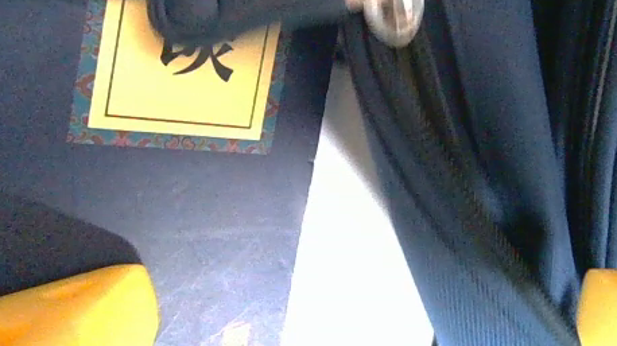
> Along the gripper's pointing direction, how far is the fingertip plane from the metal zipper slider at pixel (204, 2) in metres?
0.014 m
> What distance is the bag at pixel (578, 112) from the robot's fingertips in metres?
0.053 m
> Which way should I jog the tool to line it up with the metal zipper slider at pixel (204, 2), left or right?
left
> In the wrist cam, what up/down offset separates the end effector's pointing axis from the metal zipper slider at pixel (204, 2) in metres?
up by 0.048 m
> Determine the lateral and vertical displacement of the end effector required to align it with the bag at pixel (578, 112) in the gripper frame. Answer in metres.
right by 0.041 m, up by 0.024 m
